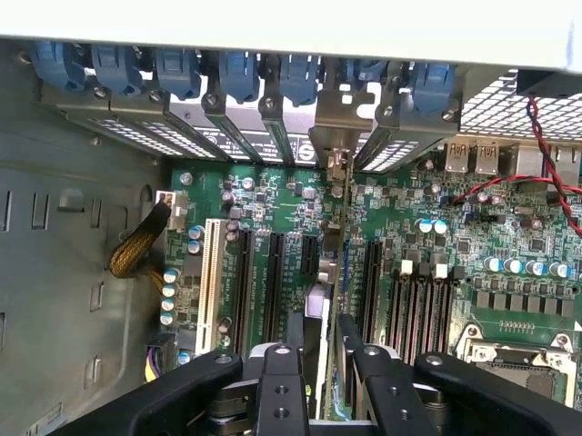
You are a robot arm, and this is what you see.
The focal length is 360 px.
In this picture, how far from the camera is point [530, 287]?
22.3 centimetres.
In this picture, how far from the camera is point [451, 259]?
22.7 centimetres.
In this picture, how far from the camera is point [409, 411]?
7.4 centimetres.
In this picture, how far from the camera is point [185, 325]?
23.6 centimetres.
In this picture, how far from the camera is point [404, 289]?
22.7 centimetres.
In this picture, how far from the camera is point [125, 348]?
21.0 centimetres.
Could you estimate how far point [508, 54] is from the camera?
8.0 centimetres.
